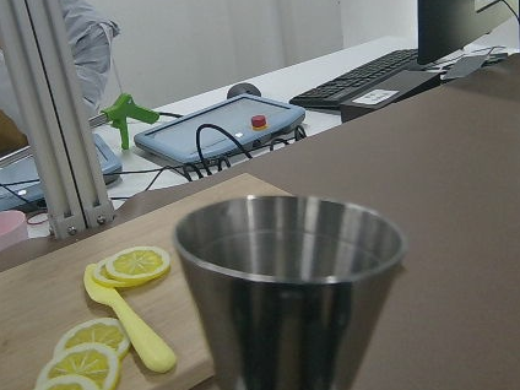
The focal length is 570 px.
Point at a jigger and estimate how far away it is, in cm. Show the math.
Position in the image: (291, 337)
Edge pixels: (196, 307), (380, 307)
Size in pixels = 380 - 196 = 184 px
True size: about 3.7 cm
Depth = focal length * true size / size in pixels = 570 * 3.7 / 184 = 11.5 cm
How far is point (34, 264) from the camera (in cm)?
55.0
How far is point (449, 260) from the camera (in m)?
0.487
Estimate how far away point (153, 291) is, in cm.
47.9
